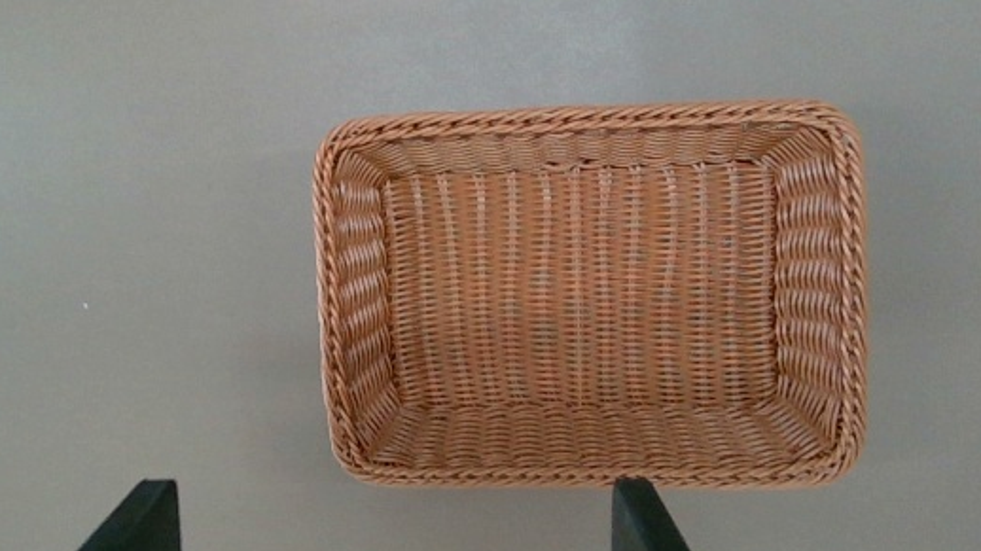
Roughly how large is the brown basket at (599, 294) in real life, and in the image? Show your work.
Real size ≈ 33.8 cm
Opposite edges: (320, 302), (864, 292)
Size in the image = √((864 − 320)² + (302 − 292)²) = 544 px
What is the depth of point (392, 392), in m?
0.54
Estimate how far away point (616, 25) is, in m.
0.51
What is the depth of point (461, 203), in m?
0.52
